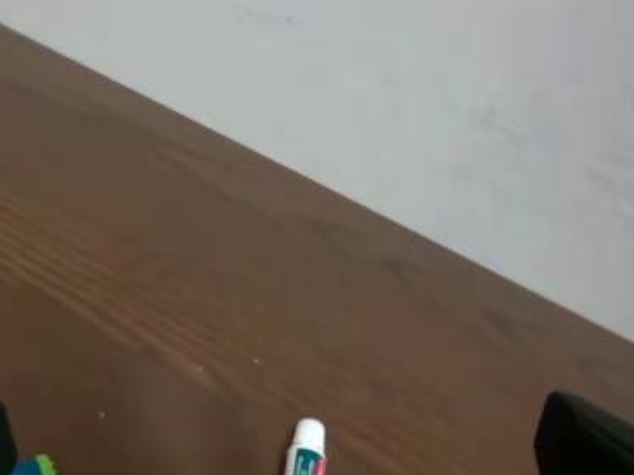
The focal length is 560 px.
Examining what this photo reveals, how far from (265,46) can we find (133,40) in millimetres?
152

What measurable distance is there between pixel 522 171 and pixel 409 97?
13.9cm

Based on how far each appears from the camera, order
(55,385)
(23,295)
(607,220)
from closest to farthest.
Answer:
(55,385)
(23,295)
(607,220)

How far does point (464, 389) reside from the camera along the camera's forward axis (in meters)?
0.440

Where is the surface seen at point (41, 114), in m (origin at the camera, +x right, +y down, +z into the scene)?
(-0.256, -0.114, 0.489)

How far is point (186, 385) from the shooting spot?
31.7 centimetres

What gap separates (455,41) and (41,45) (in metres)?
0.463

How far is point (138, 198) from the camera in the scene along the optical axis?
451 millimetres

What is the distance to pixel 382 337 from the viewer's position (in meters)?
0.445

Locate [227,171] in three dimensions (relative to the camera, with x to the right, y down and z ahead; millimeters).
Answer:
(-92, -68, 558)

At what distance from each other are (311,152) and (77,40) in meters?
0.299

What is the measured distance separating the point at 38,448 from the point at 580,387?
456mm

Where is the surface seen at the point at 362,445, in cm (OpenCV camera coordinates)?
(2.6, 12.6, 34.2)

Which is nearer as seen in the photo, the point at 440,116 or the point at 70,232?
the point at 70,232

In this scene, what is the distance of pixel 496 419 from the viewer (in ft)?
1.395

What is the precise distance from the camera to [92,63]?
61.7 centimetres

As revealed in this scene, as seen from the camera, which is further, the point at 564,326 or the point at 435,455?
the point at 564,326

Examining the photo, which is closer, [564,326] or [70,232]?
[70,232]

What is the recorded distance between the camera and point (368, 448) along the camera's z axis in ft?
1.123

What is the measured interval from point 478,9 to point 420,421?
38.0 cm

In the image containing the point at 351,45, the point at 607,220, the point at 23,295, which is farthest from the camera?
the point at 607,220

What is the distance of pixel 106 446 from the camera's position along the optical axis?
26.2 centimetres

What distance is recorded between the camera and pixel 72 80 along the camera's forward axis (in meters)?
0.572
